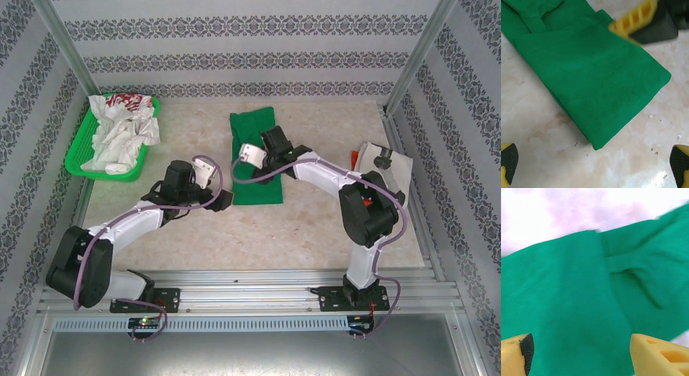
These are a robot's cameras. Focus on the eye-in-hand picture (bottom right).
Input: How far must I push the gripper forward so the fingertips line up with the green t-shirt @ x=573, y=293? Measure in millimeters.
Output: 83 mm
